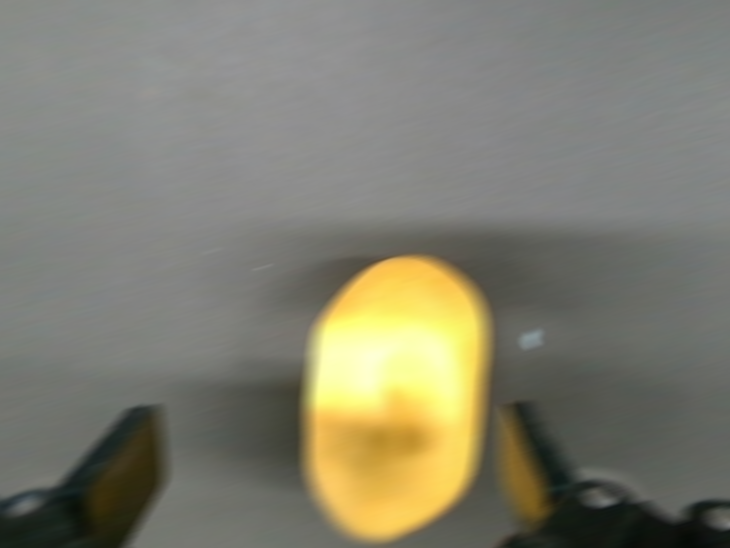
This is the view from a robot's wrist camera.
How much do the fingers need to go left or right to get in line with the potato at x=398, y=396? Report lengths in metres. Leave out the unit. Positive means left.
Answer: -0.018
